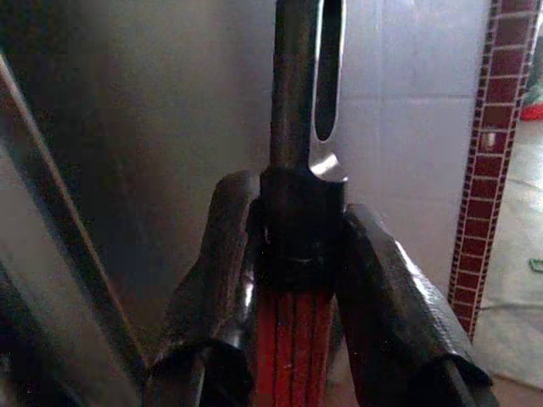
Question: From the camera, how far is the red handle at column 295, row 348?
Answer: From where the picture was taken, the red handle at column 295, row 348 is about 0.096 m away.

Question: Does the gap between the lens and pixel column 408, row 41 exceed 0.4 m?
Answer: yes

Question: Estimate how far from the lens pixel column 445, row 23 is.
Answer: Pixel column 445, row 23 lies at roughly 0.649 m from the camera.

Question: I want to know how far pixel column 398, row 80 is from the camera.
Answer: The range from the camera to pixel column 398, row 80 is 0.739 m.

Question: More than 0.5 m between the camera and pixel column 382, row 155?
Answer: yes

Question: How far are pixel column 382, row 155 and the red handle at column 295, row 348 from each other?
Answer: A string stretched from pixel column 382, row 155 to the red handle at column 295, row 348 would measure 0.789 m.

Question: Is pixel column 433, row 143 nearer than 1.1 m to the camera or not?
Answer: yes

